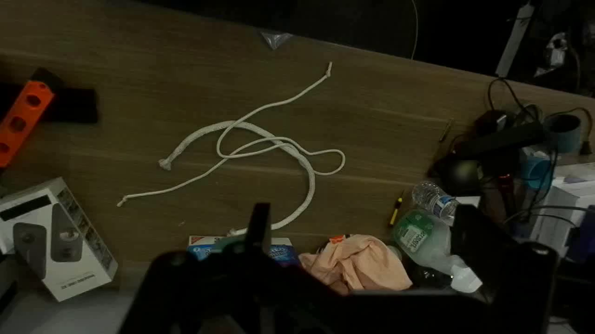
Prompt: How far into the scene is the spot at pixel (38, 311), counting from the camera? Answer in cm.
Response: 69.7 cm

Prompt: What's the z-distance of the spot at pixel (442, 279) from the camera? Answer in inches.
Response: 30.5 in

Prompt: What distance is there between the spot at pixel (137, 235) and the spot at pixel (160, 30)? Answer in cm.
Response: 43.1 cm

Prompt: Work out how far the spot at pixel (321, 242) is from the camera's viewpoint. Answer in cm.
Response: 86.7 cm

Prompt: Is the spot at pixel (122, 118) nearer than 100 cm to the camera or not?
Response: yes

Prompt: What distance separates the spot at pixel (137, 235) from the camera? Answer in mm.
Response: 749 mm

